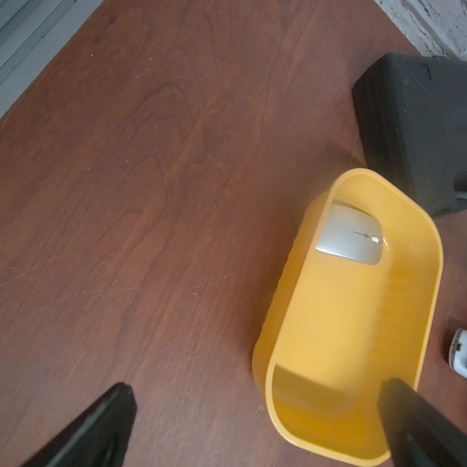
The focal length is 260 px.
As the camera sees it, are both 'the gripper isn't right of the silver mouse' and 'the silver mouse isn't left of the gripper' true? yes
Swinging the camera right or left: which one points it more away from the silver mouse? left
